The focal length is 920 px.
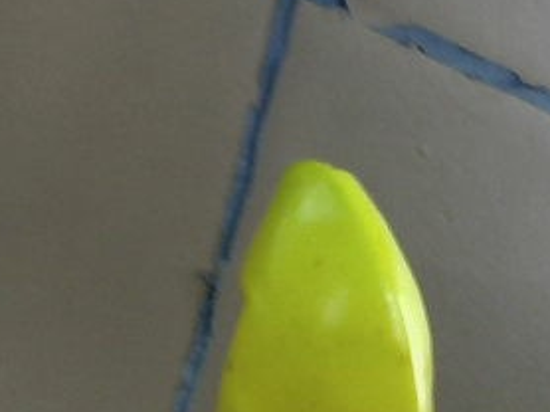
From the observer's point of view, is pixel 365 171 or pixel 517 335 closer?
pixel 365 171

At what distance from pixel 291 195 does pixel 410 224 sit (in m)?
0.218

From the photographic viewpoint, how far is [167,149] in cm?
30.9

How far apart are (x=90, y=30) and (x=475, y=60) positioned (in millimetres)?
173

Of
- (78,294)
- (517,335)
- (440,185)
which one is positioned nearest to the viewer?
(78,294)

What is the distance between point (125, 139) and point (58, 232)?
0.037 metres

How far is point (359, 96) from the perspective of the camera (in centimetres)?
35.2

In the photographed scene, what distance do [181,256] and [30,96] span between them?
0.076 m

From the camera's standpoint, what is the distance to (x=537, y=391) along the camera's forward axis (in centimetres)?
43.1

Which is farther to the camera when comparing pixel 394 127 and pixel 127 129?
pixel 394 127

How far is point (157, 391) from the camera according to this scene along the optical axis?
320mm

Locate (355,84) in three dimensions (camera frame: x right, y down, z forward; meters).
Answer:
(0.031, -0.047, 0.351)

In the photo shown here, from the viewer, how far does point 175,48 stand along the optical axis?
306mm

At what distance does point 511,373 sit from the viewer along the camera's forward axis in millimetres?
420

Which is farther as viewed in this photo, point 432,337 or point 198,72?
point 432,337

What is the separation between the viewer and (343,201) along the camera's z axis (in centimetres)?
15.8

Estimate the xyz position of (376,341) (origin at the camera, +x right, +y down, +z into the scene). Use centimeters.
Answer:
(1.6, 2.1, 14.6)

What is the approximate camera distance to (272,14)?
12.81 inches

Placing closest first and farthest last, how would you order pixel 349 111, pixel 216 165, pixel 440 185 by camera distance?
pixel 216 165 → pixel 349 111 → pixel 440 185

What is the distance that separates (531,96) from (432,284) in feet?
0.315

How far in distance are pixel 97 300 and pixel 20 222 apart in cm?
3.7

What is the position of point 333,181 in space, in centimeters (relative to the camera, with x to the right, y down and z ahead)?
(1.0, -0.4, 16.1)

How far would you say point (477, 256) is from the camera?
399 millimetres
